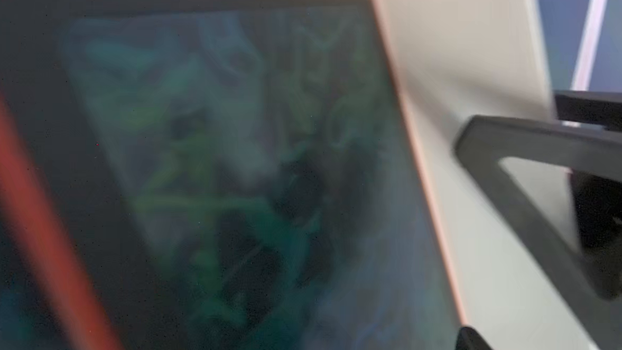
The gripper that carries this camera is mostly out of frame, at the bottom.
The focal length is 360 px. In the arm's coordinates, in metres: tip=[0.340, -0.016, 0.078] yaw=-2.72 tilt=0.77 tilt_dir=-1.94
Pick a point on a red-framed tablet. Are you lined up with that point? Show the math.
Red-framed tablet: pixel (200, 11)
Going straight down, the gripper lands at: (269, 285)
Gap right in the picture ~ -0.039 m
Gap up in the picture ~ 0.076 m
Picture right, in the arm's axes = (cos(yaw), sin(yaw)) = (cos(-2.72), sin(-2.72)) = (-0.912, -0.409)
Picture up, in the arm's axes = (-sin(yaw), cos(yaw)) = (0.409, -0.912)
Move = gap right * picture right + gap up * picture up = -0.039 * (-0.912, -0.409) + 0.076 * (0.409, -0.912) = (0.067, -0.053) m
Target = tip + move = (0.340, -0.016) + (0.067, -0.053) = (0.407, -0.069) m
Distance to move = sqrt(0.067**2 + (-0.053)**2) = 0.085 m
Lined up (within 0.02 m)? 0.085 >= 0.02, so no
